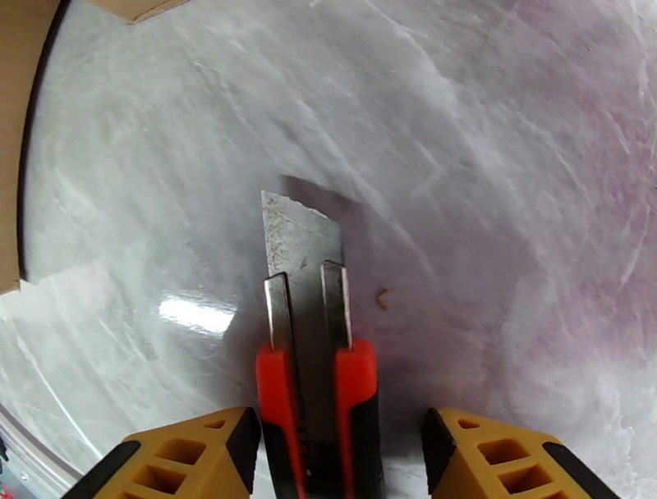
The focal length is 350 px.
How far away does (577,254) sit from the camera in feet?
0.25

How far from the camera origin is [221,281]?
0.09m

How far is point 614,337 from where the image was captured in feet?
0.26

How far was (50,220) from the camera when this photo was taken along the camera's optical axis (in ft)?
0.29

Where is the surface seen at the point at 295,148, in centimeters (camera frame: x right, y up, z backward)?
(-1.0, 2.4, -7.9)

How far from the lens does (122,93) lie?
79mm

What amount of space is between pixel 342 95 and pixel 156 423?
123 mm

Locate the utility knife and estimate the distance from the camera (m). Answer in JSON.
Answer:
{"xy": [305, 327], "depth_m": 0.077}

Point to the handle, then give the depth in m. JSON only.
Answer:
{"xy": [355, 411], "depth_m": 0.073}

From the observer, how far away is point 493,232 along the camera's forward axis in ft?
0.26

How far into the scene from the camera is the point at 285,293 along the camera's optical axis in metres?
0.08

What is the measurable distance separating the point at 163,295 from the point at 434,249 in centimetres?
7.5

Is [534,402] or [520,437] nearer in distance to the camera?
[520,437]

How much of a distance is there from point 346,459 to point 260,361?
0.03m

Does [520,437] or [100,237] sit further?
[100,237]

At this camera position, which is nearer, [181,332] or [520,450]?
[520,450]

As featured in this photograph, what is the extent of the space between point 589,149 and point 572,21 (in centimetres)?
4.0

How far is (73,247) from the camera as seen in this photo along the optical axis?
0.09 metres

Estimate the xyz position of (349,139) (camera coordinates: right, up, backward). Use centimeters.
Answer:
(0.3, 2.6, -7.7)
